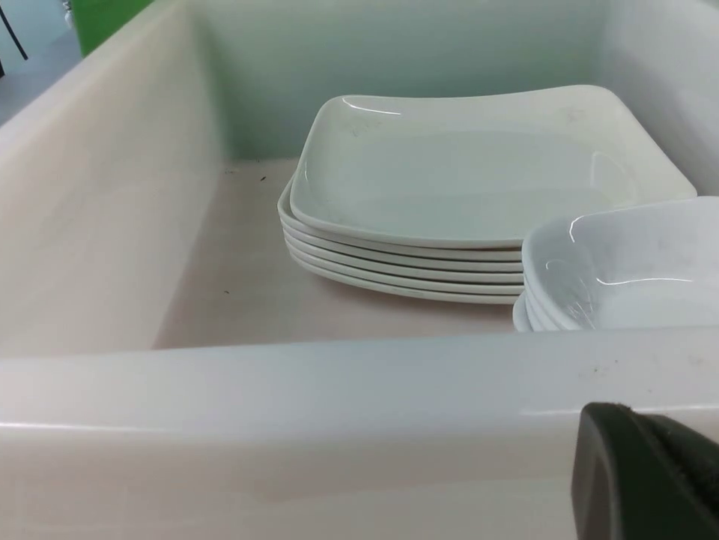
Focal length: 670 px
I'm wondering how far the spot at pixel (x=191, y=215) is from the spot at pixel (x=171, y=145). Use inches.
2.2 in

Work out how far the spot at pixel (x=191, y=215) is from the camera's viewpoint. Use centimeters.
51.2 cm

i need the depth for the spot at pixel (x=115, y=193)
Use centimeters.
38.6 cm

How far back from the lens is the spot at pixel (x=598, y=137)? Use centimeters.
49.0 cm

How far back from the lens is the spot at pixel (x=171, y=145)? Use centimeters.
48.5 cm

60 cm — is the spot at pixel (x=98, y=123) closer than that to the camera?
yes

